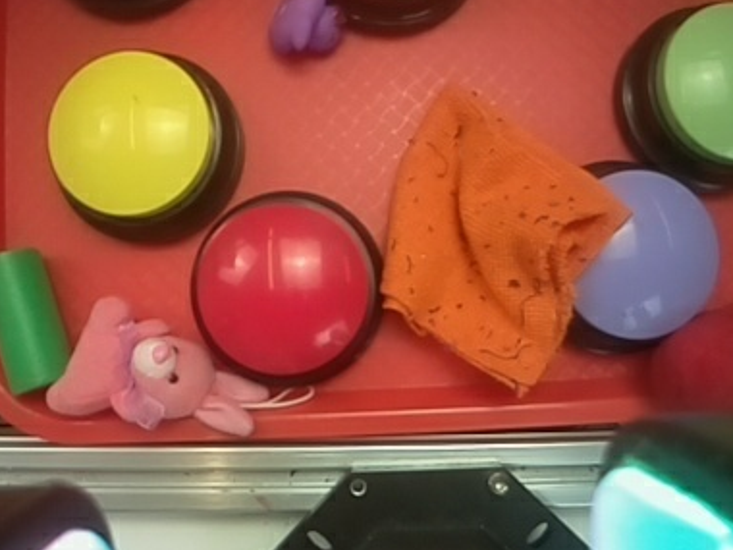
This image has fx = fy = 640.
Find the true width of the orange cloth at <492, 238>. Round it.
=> 9 cm
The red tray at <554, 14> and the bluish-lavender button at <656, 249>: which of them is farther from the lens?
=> the red tray
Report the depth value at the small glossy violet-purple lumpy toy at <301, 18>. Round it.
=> 27 cm
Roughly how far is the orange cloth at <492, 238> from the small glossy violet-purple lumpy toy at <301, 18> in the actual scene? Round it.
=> 13 cm
